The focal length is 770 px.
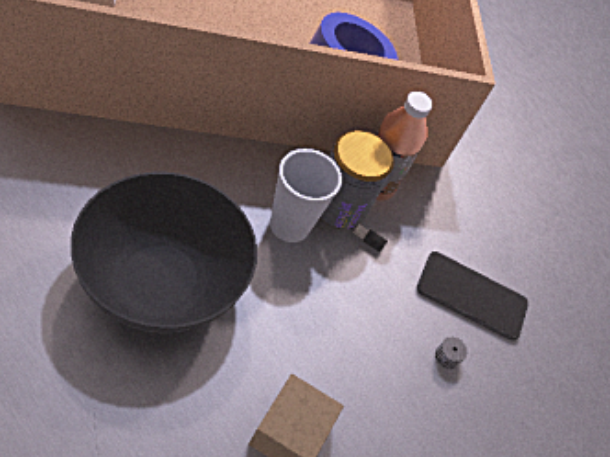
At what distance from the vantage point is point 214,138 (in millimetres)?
988

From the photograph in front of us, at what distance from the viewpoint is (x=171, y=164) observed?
0.95 meters

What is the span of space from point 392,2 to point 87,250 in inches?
26.42

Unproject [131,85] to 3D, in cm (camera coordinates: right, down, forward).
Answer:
(-20.4, -16.9, 91.7)

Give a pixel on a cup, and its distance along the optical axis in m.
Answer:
(307, 180), 0.912 m

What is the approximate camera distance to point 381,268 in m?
0.94

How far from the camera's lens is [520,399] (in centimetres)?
88.7

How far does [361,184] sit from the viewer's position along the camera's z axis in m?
0.88

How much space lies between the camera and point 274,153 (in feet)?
3.28

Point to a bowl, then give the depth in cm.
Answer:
(162,252), 87.6 cm

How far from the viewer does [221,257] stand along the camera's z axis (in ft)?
2.87

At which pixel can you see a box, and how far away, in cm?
[296, 424], 75.8 cm

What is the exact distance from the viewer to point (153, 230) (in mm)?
882

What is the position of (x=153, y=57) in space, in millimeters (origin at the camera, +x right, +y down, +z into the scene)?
(-171, -194, 880)
